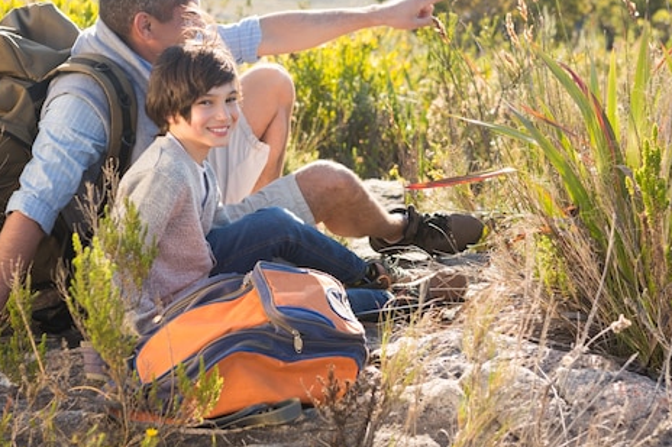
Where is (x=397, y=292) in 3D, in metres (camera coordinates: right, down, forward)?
(0.20, 0.22, 3.45)

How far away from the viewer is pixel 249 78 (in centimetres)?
420

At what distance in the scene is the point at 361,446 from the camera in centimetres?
246

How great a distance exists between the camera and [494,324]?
2873mm

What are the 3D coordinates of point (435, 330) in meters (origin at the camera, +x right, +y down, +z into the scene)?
(0.28, 0.30, 3.09)

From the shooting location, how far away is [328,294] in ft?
8.90

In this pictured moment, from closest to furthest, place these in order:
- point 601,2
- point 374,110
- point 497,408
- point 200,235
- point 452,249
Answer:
point 497,408, point 200,235, point 452,249, point 374,110, point 601,2

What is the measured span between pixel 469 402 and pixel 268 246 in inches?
47.8

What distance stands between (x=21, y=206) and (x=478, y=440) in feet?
5.15

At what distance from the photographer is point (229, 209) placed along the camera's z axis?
3.58 metres

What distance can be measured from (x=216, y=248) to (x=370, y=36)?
4806 millimetres

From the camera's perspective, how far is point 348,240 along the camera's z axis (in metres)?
4.63

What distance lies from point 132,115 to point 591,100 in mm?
1364

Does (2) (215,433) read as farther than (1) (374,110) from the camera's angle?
No

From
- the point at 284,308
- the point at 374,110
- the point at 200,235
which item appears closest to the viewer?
the point at 284,308

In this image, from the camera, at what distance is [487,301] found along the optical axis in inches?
94.9

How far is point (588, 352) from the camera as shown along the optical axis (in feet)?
9.45

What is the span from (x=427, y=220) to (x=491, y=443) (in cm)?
193

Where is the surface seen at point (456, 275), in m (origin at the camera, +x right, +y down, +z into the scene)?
(0.37, 0.16, 3.31)

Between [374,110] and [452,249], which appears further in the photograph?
[374,110]

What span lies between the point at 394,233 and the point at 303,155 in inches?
74.9

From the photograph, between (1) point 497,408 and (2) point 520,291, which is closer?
(1) point 497,408

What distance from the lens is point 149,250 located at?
94.8 inches
